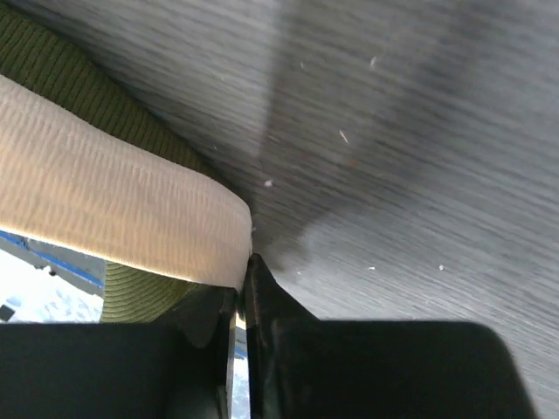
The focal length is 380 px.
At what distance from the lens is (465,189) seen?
0.318ft

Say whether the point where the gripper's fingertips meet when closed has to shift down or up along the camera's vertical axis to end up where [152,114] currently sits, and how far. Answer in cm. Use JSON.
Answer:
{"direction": "up", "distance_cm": 5.0}

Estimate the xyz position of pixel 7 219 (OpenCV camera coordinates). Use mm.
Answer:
(-62, 2, 81)

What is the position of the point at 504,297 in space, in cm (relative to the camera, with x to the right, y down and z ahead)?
(7.0, 2.8, 12.4)

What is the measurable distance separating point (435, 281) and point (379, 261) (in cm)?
1.9

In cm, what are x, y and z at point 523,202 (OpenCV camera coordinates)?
(5.8, -0.2, 9.4)

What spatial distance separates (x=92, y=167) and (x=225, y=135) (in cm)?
3.9

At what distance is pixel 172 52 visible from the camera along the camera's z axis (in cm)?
9.5

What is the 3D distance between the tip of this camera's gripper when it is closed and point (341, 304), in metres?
0.052

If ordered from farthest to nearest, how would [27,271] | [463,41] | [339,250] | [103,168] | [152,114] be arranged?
[27,271]
[339,250]
[152,114]
[103,168]
[463,41]

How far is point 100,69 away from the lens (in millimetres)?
108

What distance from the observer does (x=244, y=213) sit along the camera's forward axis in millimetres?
123

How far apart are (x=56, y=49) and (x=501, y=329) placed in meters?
0.168

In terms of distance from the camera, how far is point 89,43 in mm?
102

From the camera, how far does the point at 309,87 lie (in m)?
0.090

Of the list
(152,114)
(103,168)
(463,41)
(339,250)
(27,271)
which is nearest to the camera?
(463,41)

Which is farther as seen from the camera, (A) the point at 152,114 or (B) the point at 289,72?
(A) the point at 152,114

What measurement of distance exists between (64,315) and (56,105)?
465mm

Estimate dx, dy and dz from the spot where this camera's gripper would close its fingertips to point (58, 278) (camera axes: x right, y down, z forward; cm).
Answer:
(-18.2, 4.2, 17.3)

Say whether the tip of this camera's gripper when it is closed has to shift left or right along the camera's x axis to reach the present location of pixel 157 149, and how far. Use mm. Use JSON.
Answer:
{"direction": "left", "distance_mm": 21}

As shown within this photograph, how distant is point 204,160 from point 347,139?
0.050 metres

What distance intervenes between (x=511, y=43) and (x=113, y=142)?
0.091m

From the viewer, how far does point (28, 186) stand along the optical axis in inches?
3.29

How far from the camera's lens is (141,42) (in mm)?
96

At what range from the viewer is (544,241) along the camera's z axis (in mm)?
101

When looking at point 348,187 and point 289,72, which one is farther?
point 348,187

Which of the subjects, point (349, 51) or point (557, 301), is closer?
point (349, 51)
